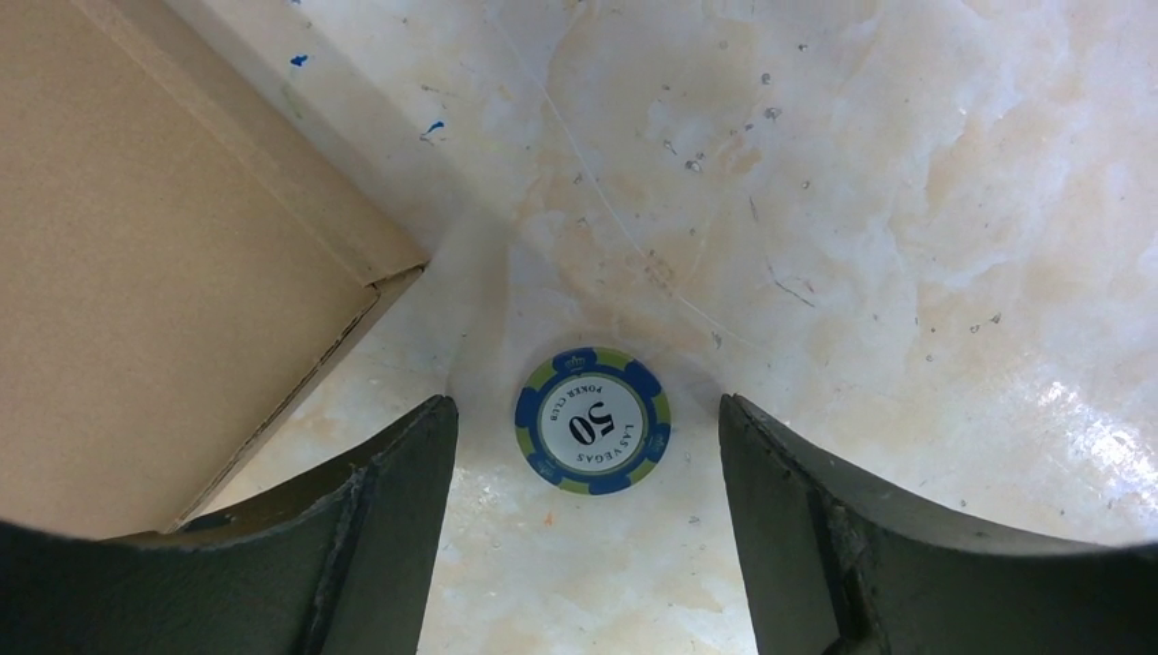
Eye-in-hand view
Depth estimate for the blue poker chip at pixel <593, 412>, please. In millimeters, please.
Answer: 153
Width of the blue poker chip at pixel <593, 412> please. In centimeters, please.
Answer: 4
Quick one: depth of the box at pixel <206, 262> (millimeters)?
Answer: 145
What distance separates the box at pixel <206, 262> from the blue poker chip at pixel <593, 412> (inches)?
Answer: 4
